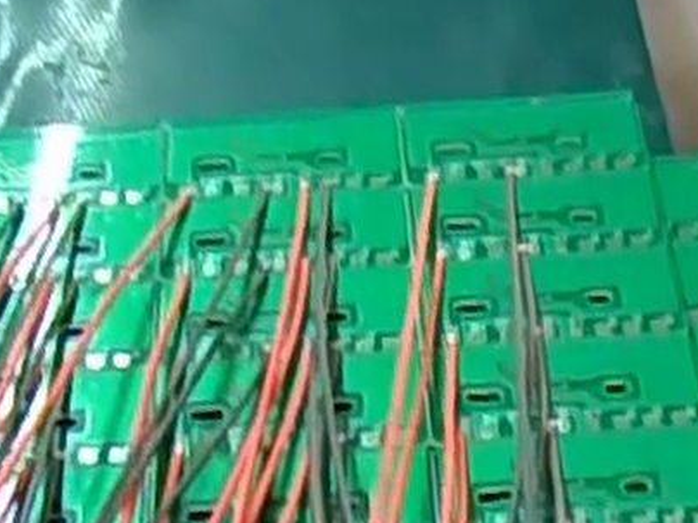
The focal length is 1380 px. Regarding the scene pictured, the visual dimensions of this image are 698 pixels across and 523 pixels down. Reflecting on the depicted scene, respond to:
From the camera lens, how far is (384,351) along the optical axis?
9.66 inches

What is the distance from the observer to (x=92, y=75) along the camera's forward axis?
1.190ft

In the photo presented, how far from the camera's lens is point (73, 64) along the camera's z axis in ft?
1.203

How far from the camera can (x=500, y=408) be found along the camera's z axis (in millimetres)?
237

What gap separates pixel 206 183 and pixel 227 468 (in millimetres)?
67

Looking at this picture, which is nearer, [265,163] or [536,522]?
[536,522]

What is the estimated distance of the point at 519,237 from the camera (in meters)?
0.261

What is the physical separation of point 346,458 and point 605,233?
6.8 cm

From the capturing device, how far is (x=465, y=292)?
25.3 centimetres

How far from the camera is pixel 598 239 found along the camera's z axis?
25.9 centimetres

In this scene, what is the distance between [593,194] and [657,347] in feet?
0.123

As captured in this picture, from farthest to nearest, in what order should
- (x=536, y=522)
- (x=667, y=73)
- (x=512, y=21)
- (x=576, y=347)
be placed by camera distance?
(x=667, y=73)
(x=512, y=21)
(x=576, y=347)
(x=536, y=522)

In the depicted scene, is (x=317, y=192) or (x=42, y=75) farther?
(x=42, y=75)

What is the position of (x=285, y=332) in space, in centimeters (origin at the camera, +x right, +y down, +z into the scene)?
(-1.1, 1.3, 24.9)

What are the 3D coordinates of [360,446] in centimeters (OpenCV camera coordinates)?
(0.2, 3.1, 23.3)

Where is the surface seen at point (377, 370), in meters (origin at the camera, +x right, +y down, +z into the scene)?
(0.005, 0.019, 0.242)

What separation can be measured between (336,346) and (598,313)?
0.048 meters

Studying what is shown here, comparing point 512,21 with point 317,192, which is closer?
point 317,192

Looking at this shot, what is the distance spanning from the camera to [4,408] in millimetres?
240

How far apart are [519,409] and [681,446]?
2.8 centimetres

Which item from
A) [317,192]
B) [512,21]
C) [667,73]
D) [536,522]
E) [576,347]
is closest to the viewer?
[536,522]

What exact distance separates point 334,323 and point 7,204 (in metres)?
0.071

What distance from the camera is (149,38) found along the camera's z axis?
36.4cm
